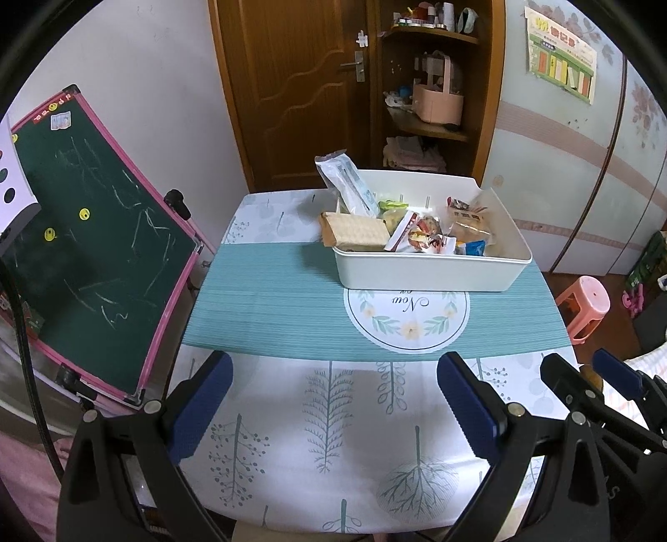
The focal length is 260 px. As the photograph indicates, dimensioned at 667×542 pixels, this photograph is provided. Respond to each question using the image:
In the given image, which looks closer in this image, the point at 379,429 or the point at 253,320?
the point at 379,429

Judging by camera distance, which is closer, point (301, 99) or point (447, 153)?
point (447, 153)

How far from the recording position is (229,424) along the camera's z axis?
0.279m

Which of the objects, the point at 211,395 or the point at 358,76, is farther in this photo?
the point at 358,76

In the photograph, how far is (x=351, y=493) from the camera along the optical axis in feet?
0.721

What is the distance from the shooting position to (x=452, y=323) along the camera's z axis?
1.151 ft

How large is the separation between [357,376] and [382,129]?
4.711ft

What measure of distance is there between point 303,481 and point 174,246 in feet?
2.134

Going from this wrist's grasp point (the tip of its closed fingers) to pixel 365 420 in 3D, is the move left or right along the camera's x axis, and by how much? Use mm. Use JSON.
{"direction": "right", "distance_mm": 41}

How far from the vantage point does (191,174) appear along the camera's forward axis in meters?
1.039

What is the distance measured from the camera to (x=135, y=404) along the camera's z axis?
408 mm

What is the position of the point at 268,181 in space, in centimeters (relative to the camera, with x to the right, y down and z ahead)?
(-44.6, -71.2, 167.1)

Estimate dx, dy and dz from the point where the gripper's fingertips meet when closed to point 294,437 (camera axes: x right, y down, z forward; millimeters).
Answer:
(-46, 153, 138)

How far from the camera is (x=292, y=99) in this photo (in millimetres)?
1204

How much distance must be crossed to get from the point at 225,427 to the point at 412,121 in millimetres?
1145

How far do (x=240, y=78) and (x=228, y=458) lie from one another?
1699 mm

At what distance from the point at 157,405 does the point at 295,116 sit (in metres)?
1.615

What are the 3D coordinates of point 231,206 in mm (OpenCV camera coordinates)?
(-640, -483, 1490)

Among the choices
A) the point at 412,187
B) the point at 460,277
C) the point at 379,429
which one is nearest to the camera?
the point at 379,429

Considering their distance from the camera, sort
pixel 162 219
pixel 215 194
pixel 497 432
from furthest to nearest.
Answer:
1. pixel 215 194
2. pixel 162 219
3. pixel 497 432

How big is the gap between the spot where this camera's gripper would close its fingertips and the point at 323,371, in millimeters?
210

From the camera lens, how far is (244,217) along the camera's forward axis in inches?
21.83

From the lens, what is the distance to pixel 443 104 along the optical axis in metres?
0.766

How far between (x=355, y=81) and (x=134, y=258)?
136.4 cm

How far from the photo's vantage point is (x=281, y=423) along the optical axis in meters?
0.281

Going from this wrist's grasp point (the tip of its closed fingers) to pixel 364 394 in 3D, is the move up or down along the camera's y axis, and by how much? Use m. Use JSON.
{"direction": "down", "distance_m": 0.106}

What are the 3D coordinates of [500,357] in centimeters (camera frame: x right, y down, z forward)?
(24.7, 11.0, 30.6)
